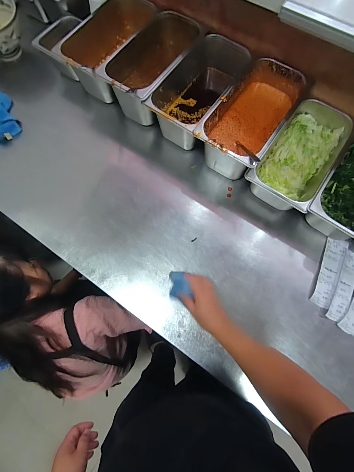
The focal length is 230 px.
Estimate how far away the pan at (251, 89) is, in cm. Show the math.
Edge pixels: (291, 67), (207, 165)
Actual size ≈ 35.6 cm
Size in the image = √((291 - 207)² + (165 - 67)²) = 129 px
Depth = focal length × actual size / size in the image = 230 × 35.6 / 129 = 63.5 cm
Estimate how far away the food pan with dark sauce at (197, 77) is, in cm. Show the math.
Edge pixels: (227, 38), (163, 136)
Actual size ≈ 33.9 cm
Size in the image = √((227 - 163)² + (136 - 38)²) = 117 px
Depth = focal length × actual size / size in the image = 230 × 33.9 / 117 = 66.6 cm
